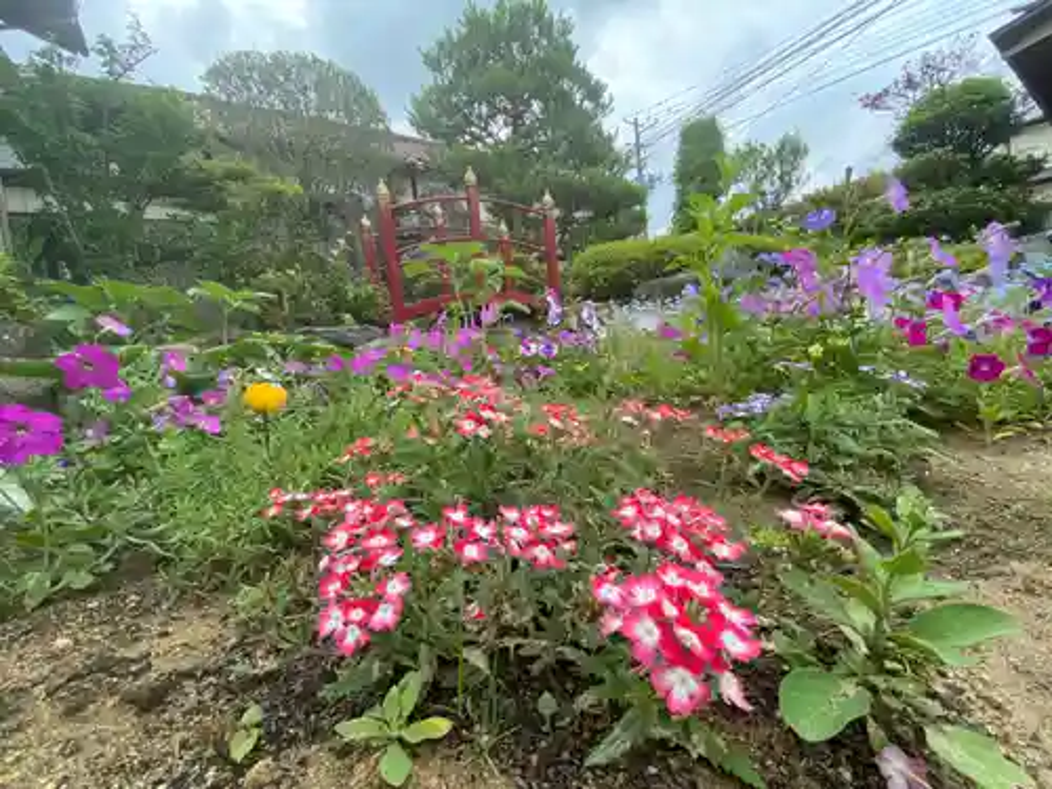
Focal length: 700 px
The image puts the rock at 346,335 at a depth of 10.2 feet.
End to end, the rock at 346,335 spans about 1.2 feet.
